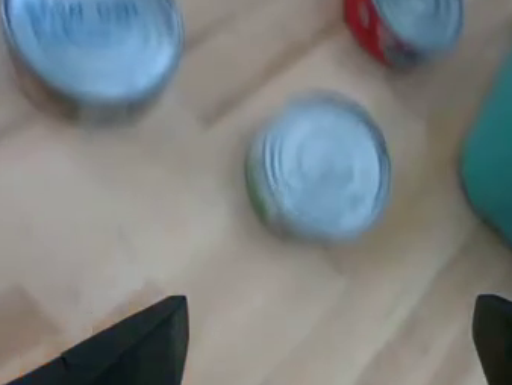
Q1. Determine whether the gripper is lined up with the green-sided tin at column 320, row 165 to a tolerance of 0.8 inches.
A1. Yes.

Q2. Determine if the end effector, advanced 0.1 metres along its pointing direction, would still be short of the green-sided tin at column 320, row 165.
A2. Yes.

